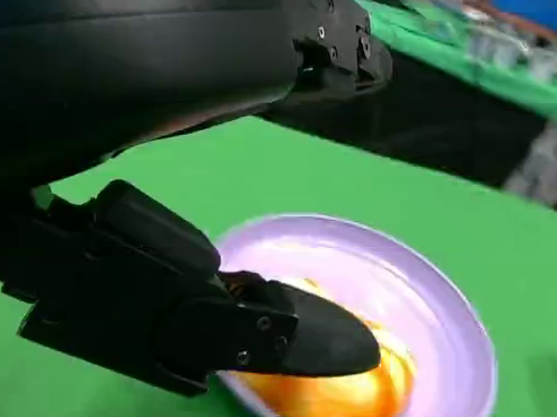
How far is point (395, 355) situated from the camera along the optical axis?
0.792 feet

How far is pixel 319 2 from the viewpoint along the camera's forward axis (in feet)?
0.36

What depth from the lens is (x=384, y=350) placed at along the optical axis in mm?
239

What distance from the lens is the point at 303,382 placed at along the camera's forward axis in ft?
0.70

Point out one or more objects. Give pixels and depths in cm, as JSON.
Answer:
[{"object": "bread", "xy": [332, 393], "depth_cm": 21.4}]

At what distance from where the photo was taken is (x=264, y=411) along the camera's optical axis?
0.681ft

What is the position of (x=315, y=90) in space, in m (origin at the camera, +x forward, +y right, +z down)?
(0.113, 0.010, -0.030)

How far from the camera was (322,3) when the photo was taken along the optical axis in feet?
0.36

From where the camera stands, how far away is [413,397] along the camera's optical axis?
254 mm

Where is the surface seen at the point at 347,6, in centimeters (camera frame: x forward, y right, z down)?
(12.1, 1.9, -5.5)

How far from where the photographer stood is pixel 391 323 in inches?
11.79
